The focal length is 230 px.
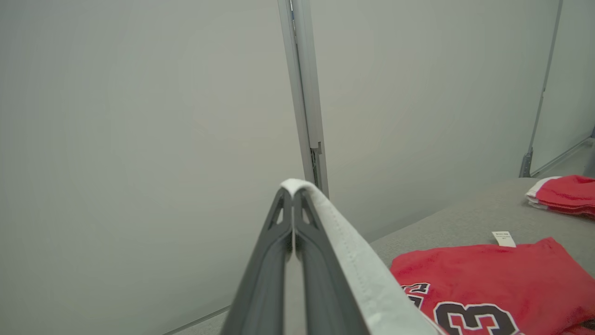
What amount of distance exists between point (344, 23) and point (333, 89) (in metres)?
0.147

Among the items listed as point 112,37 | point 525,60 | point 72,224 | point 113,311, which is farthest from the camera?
point 525,60

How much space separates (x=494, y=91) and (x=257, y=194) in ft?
2.894

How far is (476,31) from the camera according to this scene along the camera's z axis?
656 mm

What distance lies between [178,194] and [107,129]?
0.610 feet

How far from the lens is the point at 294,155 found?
59.4cm

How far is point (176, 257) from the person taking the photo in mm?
566

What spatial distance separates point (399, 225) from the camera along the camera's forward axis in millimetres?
825

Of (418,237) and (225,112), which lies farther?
(225,112)

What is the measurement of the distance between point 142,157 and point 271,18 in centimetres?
39.7

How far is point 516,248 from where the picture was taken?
1.113 ft

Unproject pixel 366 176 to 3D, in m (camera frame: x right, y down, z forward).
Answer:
(0.210, -0.005, 0.696)

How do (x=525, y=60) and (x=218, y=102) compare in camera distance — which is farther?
(x=525, y=60)

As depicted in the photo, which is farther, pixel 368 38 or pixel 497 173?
pixel 497 173

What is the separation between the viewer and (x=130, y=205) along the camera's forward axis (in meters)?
0.488

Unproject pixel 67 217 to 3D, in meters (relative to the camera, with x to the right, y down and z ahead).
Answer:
(-0.471, 0.083, 0.448)

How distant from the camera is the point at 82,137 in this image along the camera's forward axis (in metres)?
0.416

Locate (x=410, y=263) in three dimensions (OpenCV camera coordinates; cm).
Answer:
(17.6, 13.3, 35.0)

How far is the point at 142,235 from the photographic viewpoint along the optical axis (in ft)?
1.698

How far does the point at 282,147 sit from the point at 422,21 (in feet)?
1.647

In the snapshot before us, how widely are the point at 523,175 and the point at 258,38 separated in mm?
1254

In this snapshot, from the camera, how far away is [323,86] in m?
0.558

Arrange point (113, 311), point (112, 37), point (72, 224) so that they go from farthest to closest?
point (113, 311)
point (72, 224)
point (112, 37)
